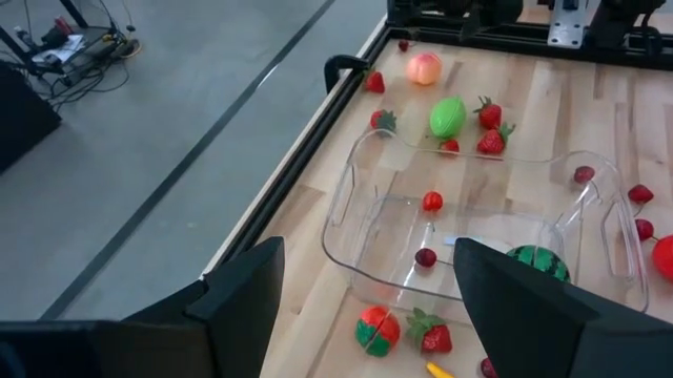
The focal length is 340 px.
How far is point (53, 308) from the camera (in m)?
1.399
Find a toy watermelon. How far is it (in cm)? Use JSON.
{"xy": [536, 256], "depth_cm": 32.7}
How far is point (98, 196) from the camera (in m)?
1.749
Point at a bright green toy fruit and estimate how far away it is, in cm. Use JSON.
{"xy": [447, 116], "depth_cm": 47.7}
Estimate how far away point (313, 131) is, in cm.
53.5
